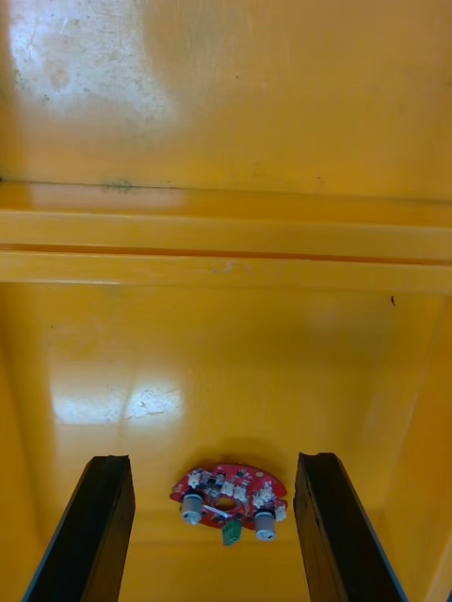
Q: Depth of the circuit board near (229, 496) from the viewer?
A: 29.2 centimeters
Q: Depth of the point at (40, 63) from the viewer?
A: 19.1 centimeters
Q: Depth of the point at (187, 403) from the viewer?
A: 27.3 centimeters
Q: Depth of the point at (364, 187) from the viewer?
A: 22.1 centimeters
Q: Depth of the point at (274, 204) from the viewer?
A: 20.2 centimeters
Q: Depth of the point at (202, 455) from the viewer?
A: 29.2 centimeters
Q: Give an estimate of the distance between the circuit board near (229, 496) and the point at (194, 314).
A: 15.6 centimeters
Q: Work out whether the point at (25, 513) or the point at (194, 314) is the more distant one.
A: the point at (25, 513)
